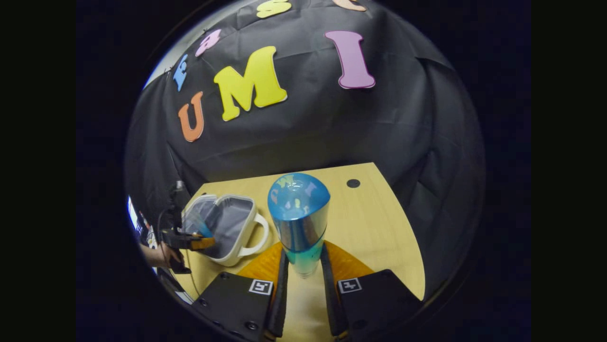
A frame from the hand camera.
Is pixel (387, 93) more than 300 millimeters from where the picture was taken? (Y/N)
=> Y
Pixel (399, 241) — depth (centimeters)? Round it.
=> Its depth is about 32 centimeters.
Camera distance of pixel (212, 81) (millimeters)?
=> Pixel (212, 81) sits about 525 millimeters away.
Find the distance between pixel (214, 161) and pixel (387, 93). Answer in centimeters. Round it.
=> Around 103 centimeters.
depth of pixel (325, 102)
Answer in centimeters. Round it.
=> Estimated at 54 centimeters.
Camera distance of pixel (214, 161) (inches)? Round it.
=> It's roughly 32 inches from the lens.
